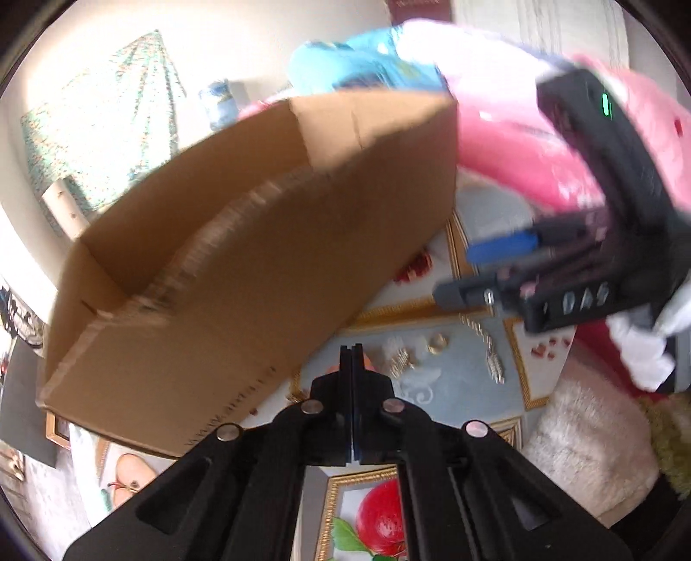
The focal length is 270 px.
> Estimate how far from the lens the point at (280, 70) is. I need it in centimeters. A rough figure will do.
156 cm.
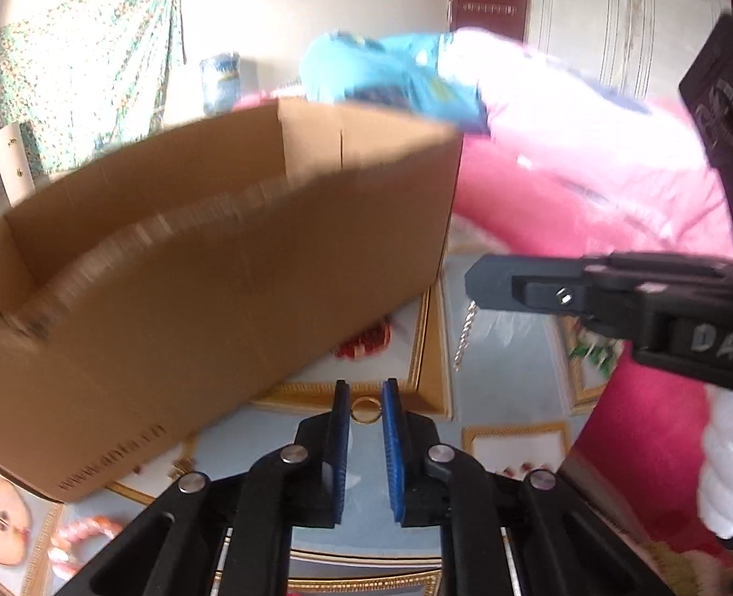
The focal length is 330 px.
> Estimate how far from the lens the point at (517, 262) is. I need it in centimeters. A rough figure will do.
11 cm.
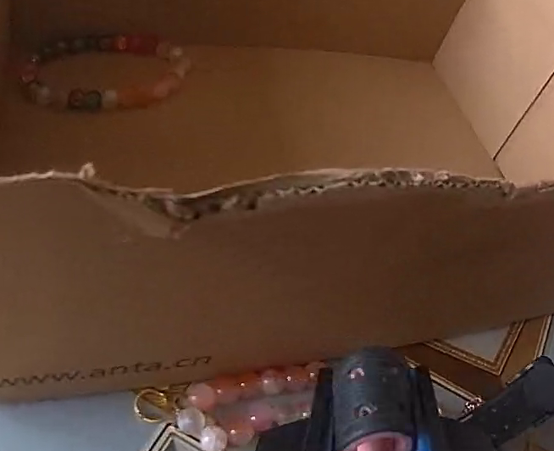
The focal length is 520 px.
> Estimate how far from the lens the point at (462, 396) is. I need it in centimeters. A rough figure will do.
21 cm.
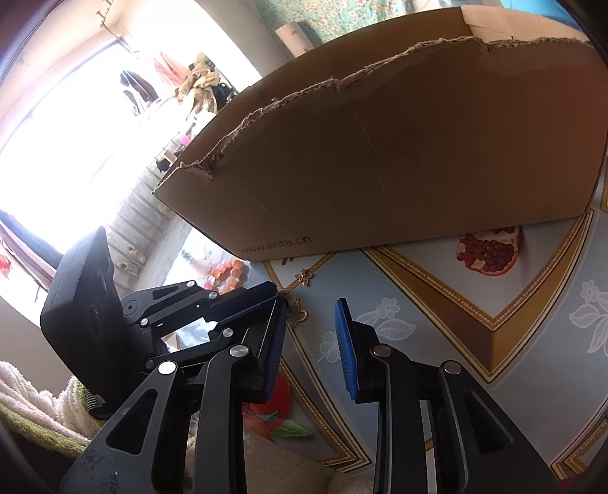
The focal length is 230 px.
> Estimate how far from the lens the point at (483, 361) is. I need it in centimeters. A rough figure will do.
9 cm.
